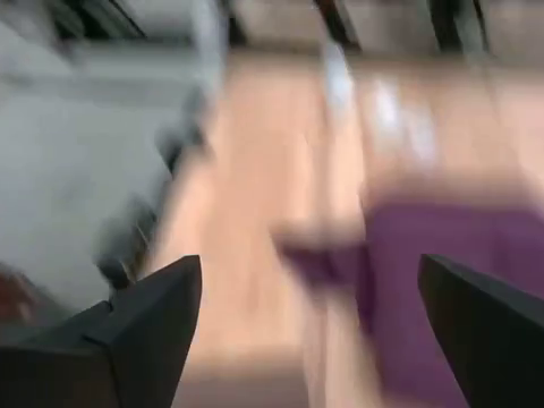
Is the cloth at pixel <464, 272> at a distance of less than 2 cm from the tips of the gripper fingers?
no

